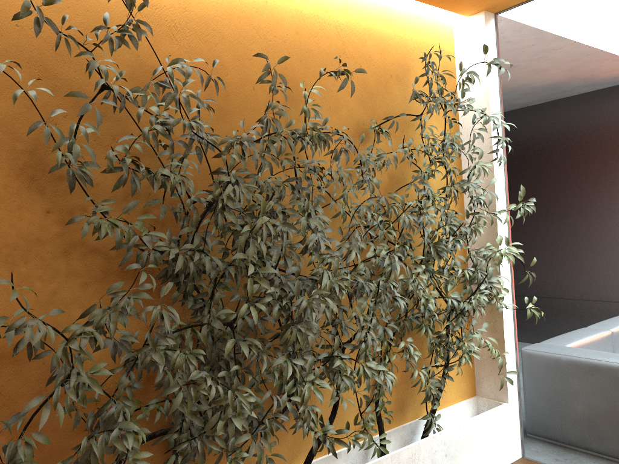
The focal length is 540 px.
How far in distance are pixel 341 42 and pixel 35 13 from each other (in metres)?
1.61

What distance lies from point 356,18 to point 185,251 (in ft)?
6.13

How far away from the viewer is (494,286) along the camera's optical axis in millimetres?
3576

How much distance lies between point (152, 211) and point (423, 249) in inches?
62.9

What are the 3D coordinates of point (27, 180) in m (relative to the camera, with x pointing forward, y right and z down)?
(2.08, -1.09, -0.20)

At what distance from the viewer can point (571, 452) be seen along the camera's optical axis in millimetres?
3661

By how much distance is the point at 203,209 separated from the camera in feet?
8.28

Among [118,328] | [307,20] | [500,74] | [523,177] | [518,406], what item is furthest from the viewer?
[523,177]

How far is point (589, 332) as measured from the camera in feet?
14.0

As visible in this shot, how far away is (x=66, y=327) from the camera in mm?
1690

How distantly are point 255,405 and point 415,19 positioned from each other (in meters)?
2.60

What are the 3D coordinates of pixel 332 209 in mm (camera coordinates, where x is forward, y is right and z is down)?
(3003, 127, -127)

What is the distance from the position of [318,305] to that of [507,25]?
9.07ft

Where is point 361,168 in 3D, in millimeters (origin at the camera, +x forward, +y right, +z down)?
(2766, 270, -329)

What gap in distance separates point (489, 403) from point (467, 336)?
706 mm

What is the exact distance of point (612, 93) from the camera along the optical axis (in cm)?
592

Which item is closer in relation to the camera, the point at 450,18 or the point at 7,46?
the point at 7,46

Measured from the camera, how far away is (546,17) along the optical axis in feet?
13.2

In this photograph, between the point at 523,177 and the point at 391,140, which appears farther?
the point at 523,177

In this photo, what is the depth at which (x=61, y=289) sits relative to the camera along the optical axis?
7.01 feet

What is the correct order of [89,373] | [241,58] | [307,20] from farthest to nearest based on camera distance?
[307,20], [241,58], [89,373]

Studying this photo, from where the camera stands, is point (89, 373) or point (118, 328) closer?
point (89, 373)

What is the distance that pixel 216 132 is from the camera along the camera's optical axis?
102 inches
